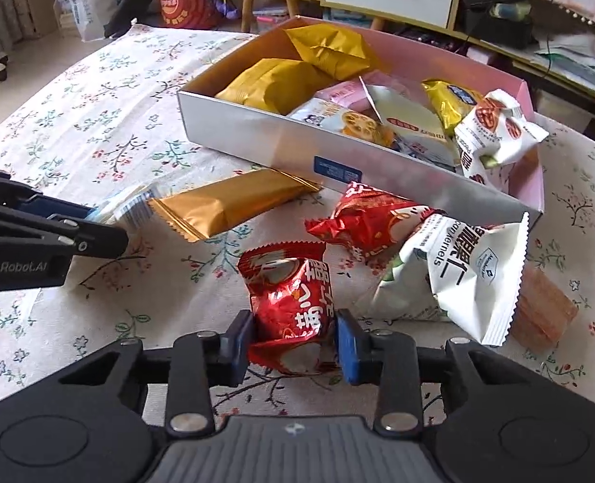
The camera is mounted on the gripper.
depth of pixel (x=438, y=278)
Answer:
148 millimeters
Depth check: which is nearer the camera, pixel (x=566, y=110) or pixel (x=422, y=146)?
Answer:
pixel (x=422, y=146)
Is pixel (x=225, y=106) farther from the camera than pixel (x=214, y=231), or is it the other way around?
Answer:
pixel (x=225, y=106)
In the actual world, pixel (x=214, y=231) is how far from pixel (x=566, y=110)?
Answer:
1118 millimeters
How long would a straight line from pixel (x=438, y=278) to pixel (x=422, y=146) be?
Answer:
125 millimeters
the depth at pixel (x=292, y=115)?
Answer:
230 millimeters
